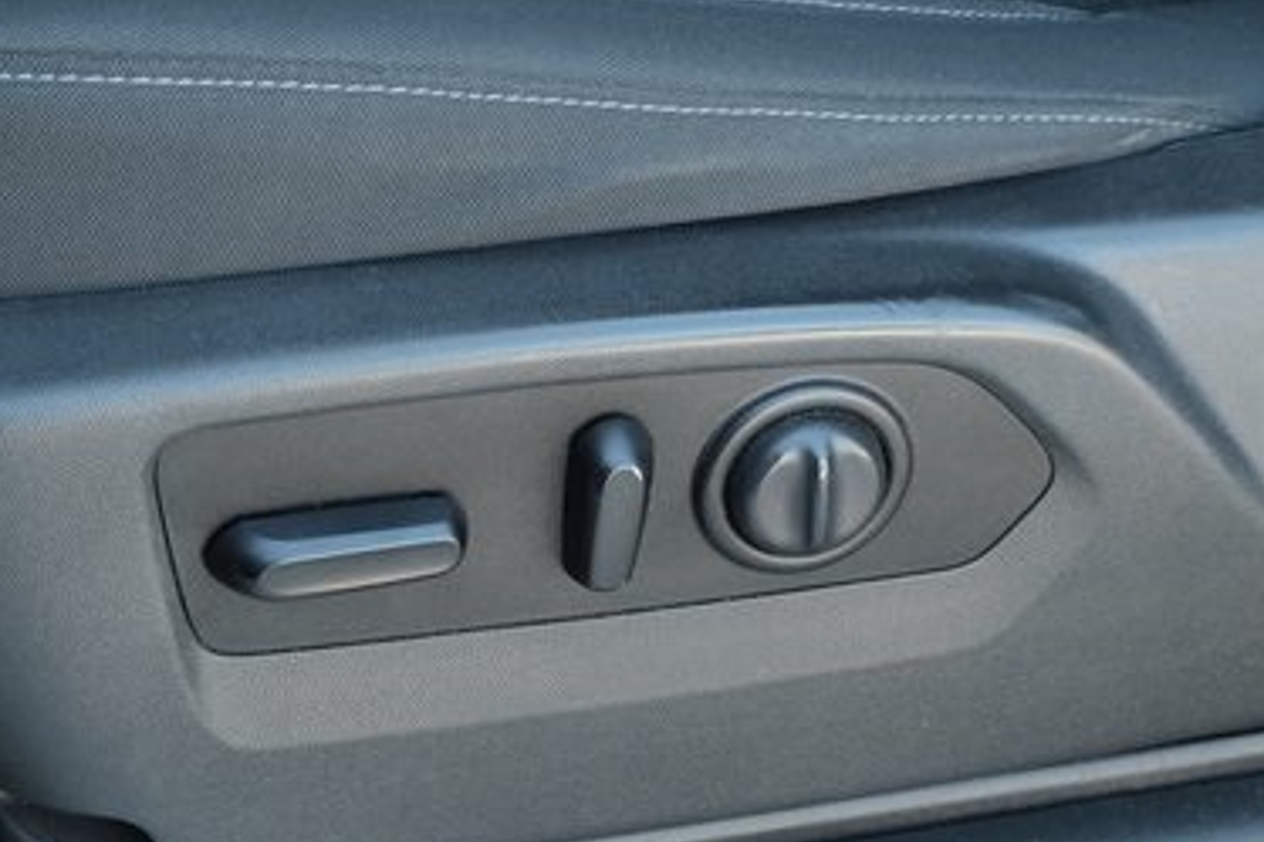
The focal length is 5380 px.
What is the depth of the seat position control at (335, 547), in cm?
126.3
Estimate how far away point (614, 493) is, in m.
1.272
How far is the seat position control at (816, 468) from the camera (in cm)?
129.4
